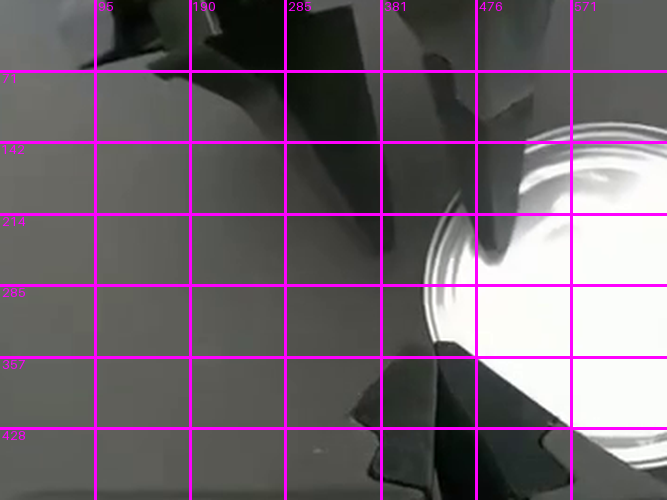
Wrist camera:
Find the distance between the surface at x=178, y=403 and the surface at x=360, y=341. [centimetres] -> 6.6 cm
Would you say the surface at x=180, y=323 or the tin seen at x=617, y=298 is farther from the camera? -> The surface at x=180, y=323
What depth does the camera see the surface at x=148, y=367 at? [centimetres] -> 21.3 cm
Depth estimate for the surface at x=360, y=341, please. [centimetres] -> 19.1 cm
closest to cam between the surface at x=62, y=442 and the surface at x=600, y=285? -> The surface at x=600, y=285
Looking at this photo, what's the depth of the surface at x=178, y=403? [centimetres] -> 20.5 cm
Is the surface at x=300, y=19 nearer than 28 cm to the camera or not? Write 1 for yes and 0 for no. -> 1
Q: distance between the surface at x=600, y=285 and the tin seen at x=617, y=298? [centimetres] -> 0.5 cm
